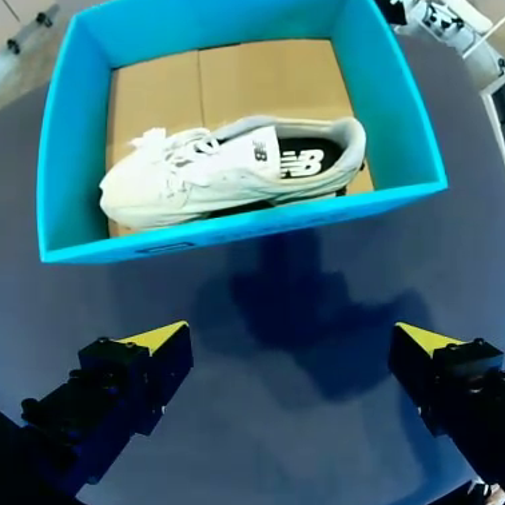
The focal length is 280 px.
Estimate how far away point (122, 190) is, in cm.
25.2
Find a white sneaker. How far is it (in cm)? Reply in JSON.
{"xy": [191, 174], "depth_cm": 23.7}
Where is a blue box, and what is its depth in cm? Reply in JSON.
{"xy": [237, 7], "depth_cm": 28.3}
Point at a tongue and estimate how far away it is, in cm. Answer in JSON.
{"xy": [254, 151], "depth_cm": 24.3}
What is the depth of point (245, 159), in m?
0.24
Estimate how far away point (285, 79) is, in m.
0.36
